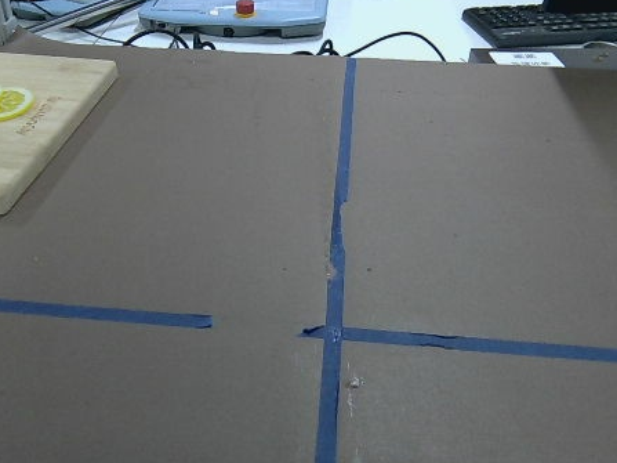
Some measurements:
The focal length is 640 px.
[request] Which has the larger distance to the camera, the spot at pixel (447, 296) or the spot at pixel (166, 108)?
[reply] spot at pixel (166, 108)
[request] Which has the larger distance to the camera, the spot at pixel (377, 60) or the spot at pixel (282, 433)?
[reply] spot at pixel (377, 60)
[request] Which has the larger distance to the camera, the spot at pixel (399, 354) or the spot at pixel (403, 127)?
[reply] spot at pixel (403, 127)
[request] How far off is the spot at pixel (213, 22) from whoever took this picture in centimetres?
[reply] 96.8
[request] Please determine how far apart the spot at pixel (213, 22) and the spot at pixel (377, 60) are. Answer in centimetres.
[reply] 38.5
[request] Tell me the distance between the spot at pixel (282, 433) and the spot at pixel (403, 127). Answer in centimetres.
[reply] 33.2
